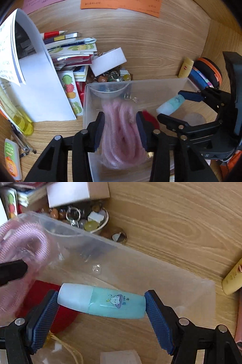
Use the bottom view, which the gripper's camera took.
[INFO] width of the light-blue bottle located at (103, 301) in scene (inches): 1
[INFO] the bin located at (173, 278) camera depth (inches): 6
